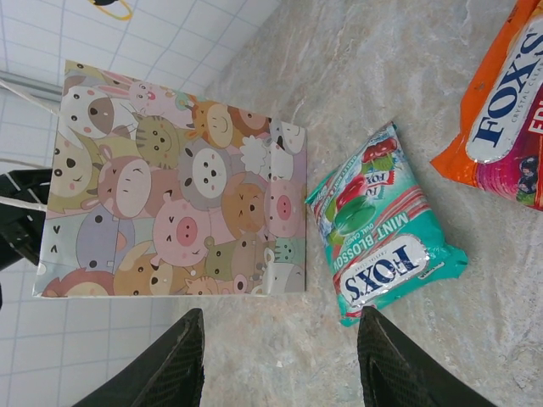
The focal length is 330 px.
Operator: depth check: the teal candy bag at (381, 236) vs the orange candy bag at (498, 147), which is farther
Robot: teal candy bag
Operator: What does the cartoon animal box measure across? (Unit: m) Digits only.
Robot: 0.262
